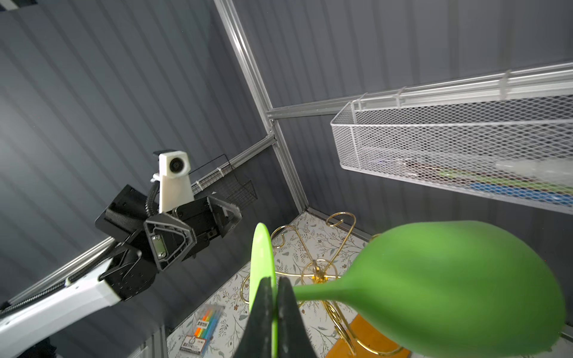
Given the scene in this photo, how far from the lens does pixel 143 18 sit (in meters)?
0.586

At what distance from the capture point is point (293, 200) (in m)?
1.010

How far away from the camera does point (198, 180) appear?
2.392 ft

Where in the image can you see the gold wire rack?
(317, 269)

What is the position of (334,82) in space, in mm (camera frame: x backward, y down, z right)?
(-529, -228, 153)

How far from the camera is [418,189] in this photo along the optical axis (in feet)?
1.649

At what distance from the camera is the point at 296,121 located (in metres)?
0.746

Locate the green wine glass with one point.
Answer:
[449, 288]

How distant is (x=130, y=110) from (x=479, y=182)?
81.7 cm

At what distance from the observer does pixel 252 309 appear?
0.071 metres

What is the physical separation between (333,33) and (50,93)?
28.26 inches

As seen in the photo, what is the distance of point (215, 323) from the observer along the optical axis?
0.674 m

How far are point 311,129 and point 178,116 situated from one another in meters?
0.453

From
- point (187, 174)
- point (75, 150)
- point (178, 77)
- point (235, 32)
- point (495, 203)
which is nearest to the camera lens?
point (187, 174)

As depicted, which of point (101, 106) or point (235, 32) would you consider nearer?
point (101, 106)

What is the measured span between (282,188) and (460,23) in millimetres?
757

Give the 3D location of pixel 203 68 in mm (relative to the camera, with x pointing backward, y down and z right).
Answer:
(-694, -345, -249)

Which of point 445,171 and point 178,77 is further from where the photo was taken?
point 178,77

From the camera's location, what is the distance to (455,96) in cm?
33.3
